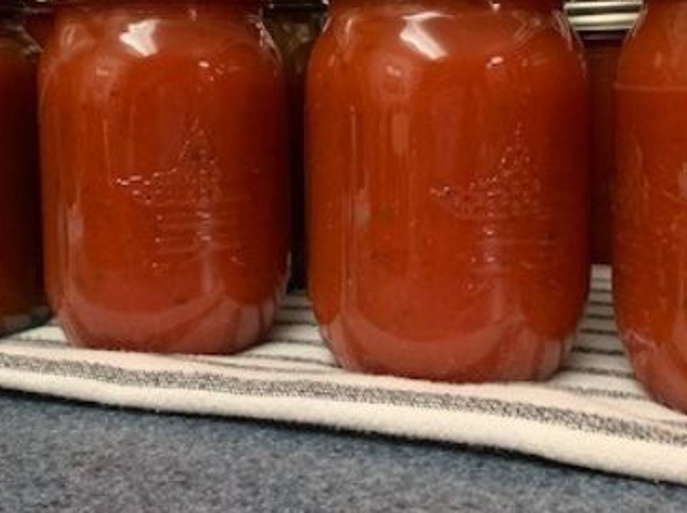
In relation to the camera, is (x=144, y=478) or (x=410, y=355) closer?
(x=144, y=478)

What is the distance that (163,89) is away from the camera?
0.52 m

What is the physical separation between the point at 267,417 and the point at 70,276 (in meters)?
0.14

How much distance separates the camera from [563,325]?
19.9 inches

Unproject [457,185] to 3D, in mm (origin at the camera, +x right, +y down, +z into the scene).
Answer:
(45, -28, 476)

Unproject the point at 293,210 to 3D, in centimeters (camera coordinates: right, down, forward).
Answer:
(-3, -2, 64)

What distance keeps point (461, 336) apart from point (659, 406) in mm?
79

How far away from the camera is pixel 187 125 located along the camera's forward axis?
523 mm

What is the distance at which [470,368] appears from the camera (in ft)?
1.63

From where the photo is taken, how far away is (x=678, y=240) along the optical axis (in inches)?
17.5

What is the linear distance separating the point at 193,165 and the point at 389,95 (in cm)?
10

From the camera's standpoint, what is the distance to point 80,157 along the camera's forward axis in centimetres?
53

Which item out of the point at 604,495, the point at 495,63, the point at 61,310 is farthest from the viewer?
the point at 61,310

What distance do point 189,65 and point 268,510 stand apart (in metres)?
0.22

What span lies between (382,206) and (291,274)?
0.61 feet

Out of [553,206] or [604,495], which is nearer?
[604,495]

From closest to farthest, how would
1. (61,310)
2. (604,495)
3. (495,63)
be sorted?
1. (604,495)
2. (495,63)
3. (61,310)

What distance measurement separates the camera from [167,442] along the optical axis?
452 millimetres

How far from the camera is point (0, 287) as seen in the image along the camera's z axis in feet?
1.95

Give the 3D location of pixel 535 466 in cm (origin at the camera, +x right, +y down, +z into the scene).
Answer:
(7, 7, 42)

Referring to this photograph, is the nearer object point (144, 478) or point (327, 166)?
point (144, 478)

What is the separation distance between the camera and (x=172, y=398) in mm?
482

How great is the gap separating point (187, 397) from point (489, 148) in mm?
154
